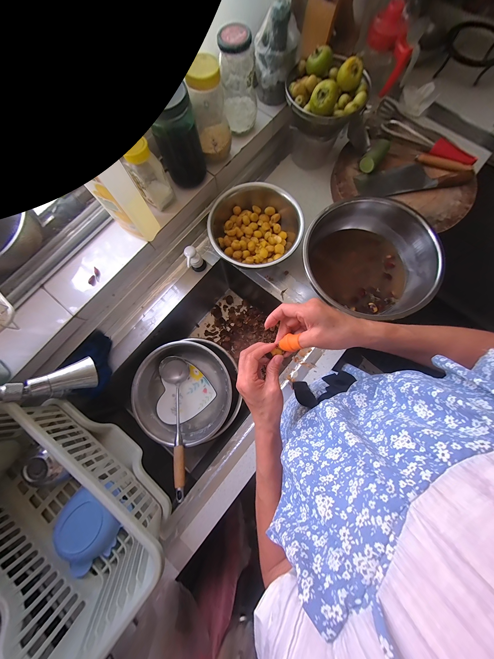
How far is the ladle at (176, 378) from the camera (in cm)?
58.5
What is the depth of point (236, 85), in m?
0.454
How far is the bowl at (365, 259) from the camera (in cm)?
52.0
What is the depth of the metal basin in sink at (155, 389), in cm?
62.9
